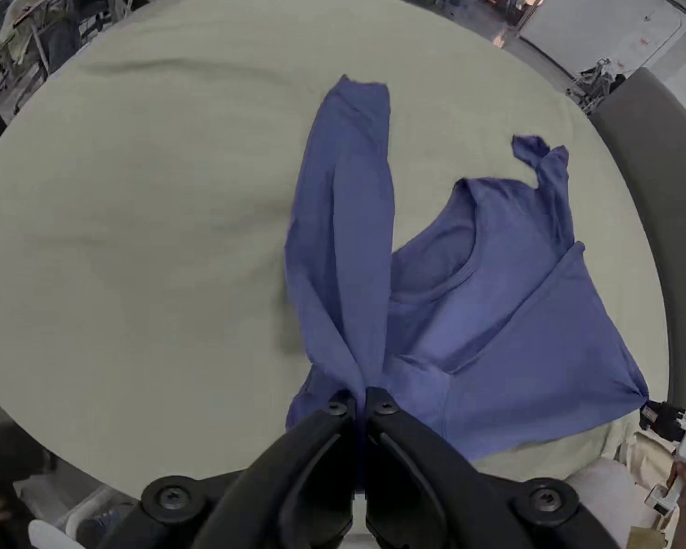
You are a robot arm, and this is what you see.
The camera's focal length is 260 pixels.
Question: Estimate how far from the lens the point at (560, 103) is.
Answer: Roughly 66.2 cm.

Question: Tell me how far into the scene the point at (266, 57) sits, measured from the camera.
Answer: Roughly 31.8 cm.

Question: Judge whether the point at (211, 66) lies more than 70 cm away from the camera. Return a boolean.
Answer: False

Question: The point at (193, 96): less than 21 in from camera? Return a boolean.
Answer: True

